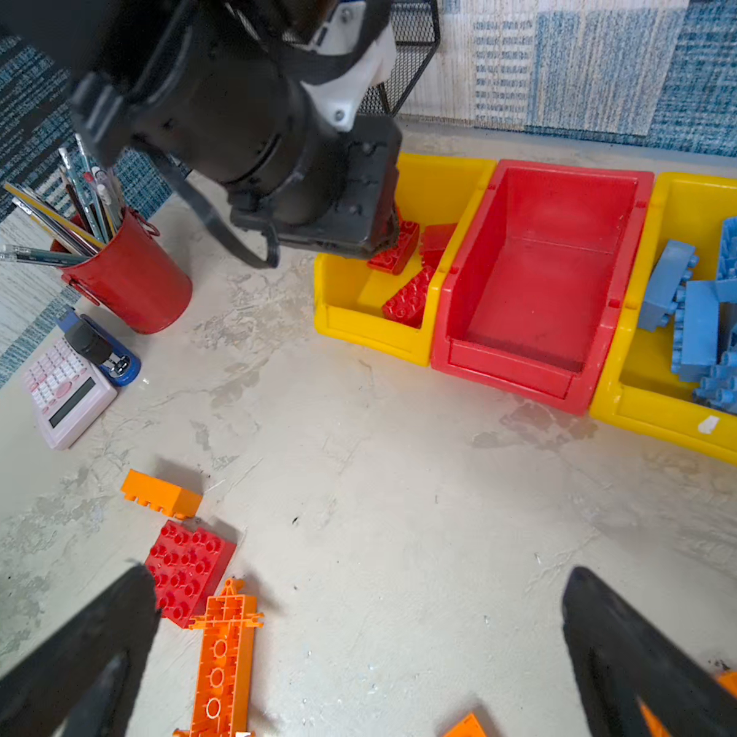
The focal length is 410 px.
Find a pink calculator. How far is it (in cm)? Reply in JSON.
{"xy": [69, 387], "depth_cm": 48.0}
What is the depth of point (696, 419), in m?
0.267
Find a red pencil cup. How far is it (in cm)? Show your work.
Position in the image: (130, 280)
Opposite edges: (105, 248), (171, 323)
Apparent span = sqrt((171 - 105)**2 + (323 - 248)**2) = 100 px
Actual span ~ 10.7 cm
Distance from the camera = focal length * actual span / apparent span = 410 * 10.7 / 100 = 43.9 cm
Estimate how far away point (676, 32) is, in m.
0.379
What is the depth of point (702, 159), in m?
0.426
